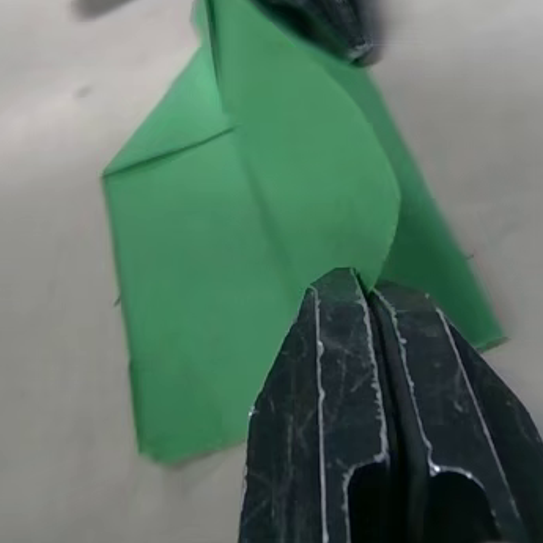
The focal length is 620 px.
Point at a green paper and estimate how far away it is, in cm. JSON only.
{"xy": [268, 177], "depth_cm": 13.2}
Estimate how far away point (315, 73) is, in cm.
13.6
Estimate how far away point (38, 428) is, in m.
0.113
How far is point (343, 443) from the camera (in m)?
0.060
